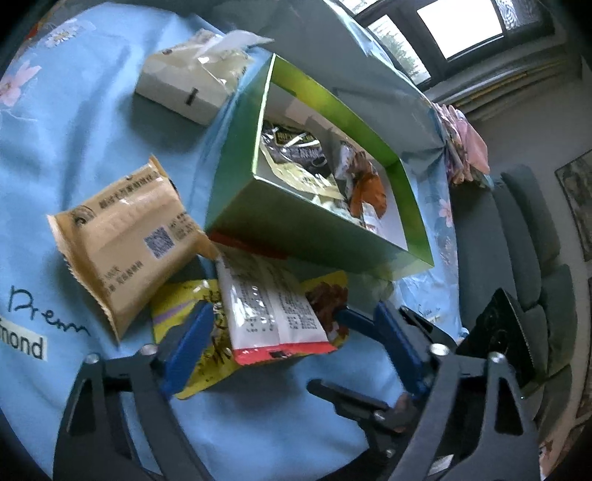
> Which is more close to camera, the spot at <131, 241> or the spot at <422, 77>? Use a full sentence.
The spot at <131, 241> and the spot at <422, 77> differ in depth, and the closer of them is the spot at <131, 241>.
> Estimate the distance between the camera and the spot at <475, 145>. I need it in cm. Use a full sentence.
From the lens, the spot at <475, 145> is about 63.2 cm away.
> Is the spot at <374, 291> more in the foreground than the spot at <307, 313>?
No.
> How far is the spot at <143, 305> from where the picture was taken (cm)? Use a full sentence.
Looking through the camera, the spot at <143, 305> is about 10.1 cm away.
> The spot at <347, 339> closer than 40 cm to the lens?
Yes.
